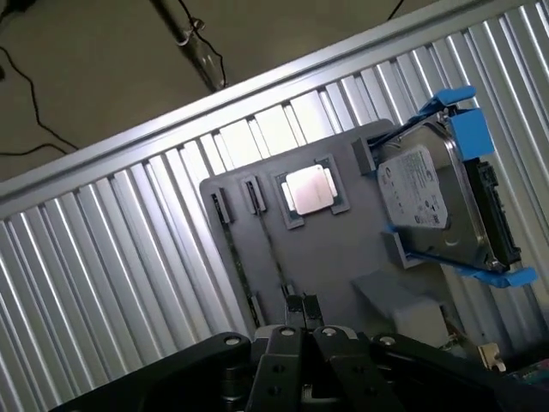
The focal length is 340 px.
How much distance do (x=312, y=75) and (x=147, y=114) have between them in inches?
38.82

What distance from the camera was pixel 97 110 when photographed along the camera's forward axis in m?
1.20

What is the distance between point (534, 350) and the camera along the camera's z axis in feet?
1.09

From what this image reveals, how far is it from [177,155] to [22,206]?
17.5 centimetres

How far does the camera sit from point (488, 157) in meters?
0.35

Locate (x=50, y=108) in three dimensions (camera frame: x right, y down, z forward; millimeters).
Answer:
(-808, -366, 1206)

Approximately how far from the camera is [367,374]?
0.08 metres

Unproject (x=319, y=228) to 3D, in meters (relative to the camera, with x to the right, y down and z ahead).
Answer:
(0.046, 0.019, 0.341)

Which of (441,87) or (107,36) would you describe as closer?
(441,87)

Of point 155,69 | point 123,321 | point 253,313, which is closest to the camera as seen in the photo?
point 253,313

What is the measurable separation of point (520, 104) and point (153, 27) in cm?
121.7

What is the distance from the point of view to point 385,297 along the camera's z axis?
0.25 metres

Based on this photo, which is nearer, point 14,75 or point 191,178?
point 191,178

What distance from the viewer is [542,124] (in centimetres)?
34.7

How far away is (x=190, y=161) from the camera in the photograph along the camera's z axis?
354 millimetres

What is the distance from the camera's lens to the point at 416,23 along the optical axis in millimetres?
347

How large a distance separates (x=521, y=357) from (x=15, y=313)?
522mm

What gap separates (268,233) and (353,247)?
0.284 ft

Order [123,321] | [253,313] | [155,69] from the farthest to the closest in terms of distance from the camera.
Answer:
[155,69] > [123,321] > [253,313]

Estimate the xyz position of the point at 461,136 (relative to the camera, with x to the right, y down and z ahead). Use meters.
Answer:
(0.105, -0.041, 0.187)

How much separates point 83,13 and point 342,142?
1320mm

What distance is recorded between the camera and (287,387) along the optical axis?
0.251 ft

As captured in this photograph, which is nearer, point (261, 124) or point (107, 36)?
point (261, 124)
